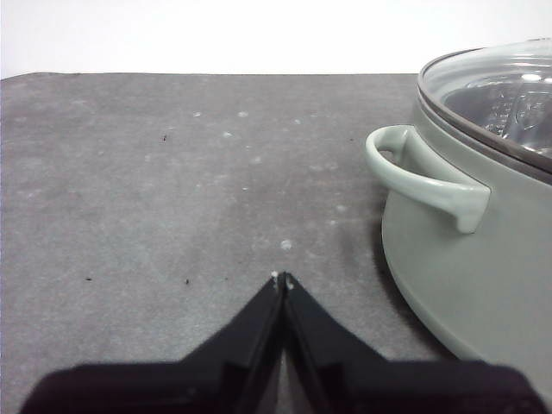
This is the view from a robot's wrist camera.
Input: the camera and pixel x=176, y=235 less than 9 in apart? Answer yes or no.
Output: No.
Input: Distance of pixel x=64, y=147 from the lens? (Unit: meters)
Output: 0.48 m.
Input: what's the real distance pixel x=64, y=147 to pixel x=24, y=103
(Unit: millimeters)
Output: 202 mm.
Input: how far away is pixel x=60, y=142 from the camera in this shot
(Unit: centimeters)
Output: 49 cm.
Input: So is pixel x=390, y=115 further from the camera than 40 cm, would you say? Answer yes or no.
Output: Yes.
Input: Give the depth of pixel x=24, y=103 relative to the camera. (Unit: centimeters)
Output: 60 cm.
